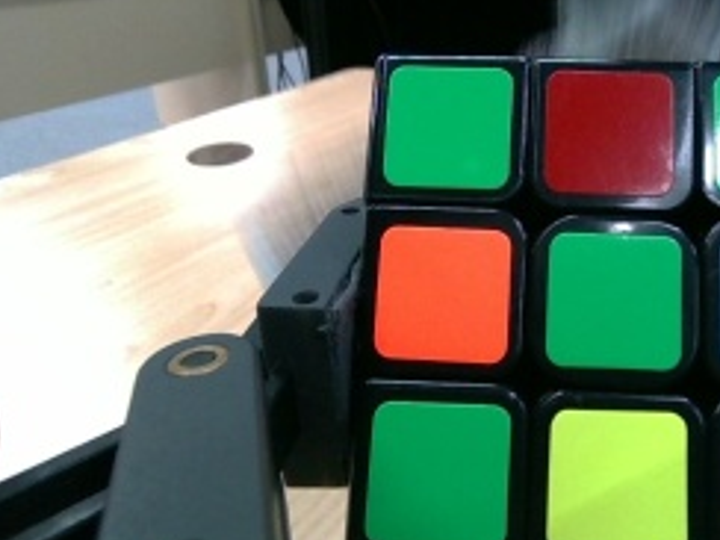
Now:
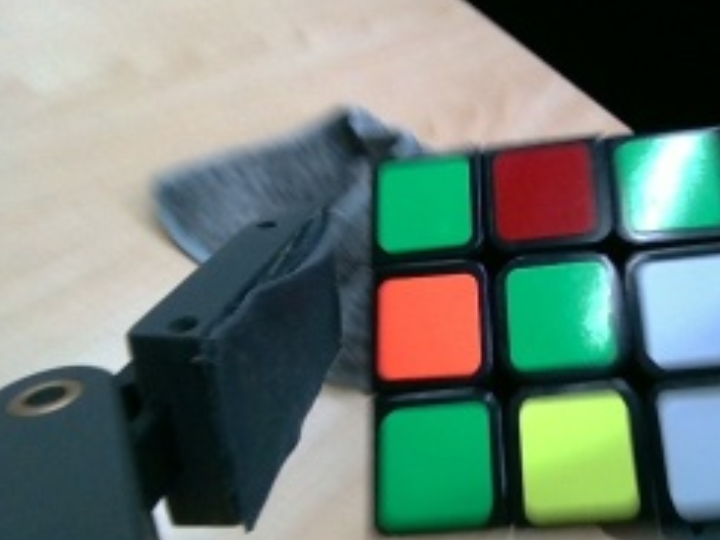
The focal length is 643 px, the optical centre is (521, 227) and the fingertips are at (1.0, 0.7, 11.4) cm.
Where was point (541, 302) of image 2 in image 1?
[591, 280]
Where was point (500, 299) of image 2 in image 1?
[539, 270]
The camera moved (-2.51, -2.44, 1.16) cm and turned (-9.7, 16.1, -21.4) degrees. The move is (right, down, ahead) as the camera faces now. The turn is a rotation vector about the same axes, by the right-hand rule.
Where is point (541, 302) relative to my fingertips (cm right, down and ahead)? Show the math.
Match in image 1: (591, 280)
Lens distortion: small
Without the rotation = (591, 280) rotated by (9.7, -16.1, 21.4) degrees = (409, 161)
Shift in y = 161 - 302 = -141 px
Pixels from centre = 161 - 227 = -66 px
Depth = (focal length * move down - pixels from centre * move ahead) / shift = (643 * (-2.44) - (-66) * 1.16) / (-141) = (-1568.92 - (-76.56)) / (-141) = -1492.36 / (-141) = 10.6 cm
Right of the camera = (x - centre x) * depth / focal length = (541 - 521) * 10.6 / 643 = 0.3 cm
Down from the camera = (y - centre y) * depth / focal length = (302 - 227) * 10.6 / 643 = 1.2 cm
From the fingertips = (right, down, depth) - fingertips = (0.3, 1.2, 10.6) - (1.0, 0.7, 11.4) = (-0.7, 0.5, -0.8) cm
Is that point where the fingertips would close? yes
